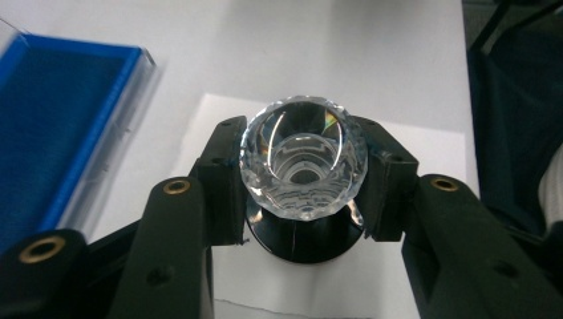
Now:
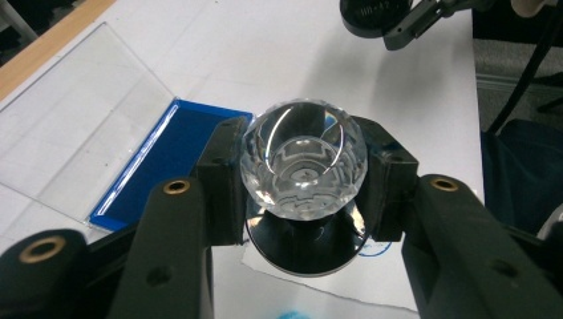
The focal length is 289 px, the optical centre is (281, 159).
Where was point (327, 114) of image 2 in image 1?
moved
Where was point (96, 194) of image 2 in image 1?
out of view
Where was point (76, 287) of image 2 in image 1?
on the gripper
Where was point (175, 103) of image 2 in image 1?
[22, 39]
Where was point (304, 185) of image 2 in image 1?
moved
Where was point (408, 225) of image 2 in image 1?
on the gripper
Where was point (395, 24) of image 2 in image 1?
out of view
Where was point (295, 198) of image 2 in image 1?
moved
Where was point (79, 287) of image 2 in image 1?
on the gripper
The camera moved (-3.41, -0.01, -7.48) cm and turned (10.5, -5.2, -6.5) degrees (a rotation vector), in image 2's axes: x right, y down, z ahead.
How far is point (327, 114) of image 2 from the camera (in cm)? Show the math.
Same point in image 1: it moved, so can't triangulate
Depth ≈ 8.8 cm
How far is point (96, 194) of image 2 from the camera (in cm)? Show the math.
Same point in image 1: out of view, so can't triangulate
Depth ≈ 24.6 cm
